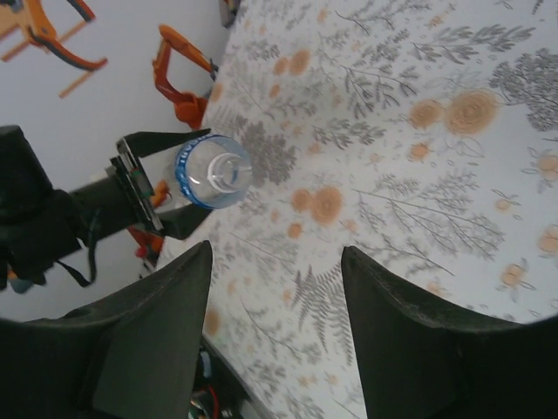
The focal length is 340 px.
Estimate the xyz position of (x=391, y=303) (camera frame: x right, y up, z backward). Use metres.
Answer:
(0.027, -0.024, -0.085)

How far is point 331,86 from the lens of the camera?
0.432 metres

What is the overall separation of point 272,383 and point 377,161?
0.950 ft

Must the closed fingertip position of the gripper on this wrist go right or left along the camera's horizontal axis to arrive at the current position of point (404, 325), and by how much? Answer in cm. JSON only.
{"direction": "right", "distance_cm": 2.9}

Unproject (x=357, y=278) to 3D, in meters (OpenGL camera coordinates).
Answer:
(0.027, -0.025, -0.122)

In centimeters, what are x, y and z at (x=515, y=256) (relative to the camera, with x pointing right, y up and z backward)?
(17.9, -3.7, -25.9)

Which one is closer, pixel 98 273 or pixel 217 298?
pixel 217 298

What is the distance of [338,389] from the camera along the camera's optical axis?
13.65 inches

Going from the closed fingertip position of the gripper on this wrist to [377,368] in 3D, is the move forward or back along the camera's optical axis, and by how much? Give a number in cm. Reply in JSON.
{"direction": "back", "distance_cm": 5.3}

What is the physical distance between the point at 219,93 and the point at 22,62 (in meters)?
0.307

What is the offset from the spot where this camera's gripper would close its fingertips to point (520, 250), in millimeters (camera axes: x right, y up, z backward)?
(184, -13, -108)

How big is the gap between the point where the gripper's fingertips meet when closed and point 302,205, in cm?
28.4

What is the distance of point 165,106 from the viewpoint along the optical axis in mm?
680

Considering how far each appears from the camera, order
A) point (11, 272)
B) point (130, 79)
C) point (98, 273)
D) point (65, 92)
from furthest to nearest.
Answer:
point (98, 273) > point (130, 79) > point (65, 92) > point (11, 272)

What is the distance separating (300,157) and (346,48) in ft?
0.479

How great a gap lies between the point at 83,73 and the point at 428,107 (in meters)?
0.556

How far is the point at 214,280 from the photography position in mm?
540

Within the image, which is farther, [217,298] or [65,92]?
[65,92]

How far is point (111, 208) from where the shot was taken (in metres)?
0.329

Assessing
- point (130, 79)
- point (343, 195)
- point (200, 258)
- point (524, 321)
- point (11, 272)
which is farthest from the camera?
point (130, 79)

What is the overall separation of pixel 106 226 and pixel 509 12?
41.2 cm

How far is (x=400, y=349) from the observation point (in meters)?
0.078

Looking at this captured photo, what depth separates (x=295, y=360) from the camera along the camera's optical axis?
1.292 ft

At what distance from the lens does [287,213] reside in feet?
1.469

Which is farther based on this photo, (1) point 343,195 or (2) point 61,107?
(2) point 61,107

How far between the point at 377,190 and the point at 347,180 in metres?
0.043

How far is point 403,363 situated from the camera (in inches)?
3.04
